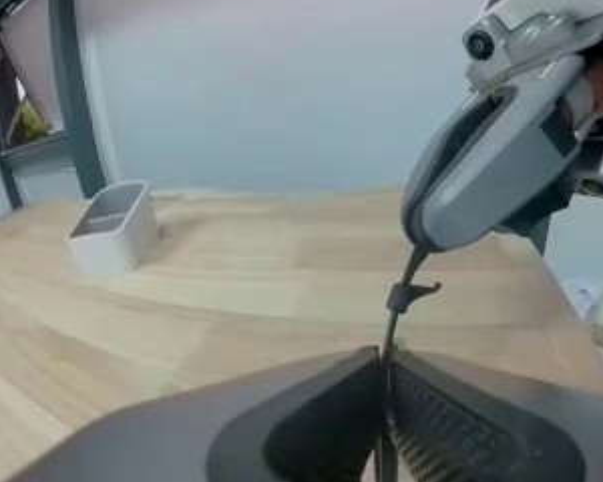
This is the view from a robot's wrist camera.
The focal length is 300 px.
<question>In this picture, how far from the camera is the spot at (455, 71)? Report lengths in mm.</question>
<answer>702 millimetres, roughly.</answer>
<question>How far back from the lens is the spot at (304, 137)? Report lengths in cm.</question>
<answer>That's 95.3 centimetres.</answer>
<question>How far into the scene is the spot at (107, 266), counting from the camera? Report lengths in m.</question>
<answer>Close to 0.397 metres.</answer>
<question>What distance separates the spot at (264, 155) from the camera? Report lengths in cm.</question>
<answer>Approximately 103.3 centimetres.</answer>
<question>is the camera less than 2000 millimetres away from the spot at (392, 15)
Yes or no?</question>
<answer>Yes.</answer>
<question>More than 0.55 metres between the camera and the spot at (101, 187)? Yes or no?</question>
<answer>Yes.</answer>
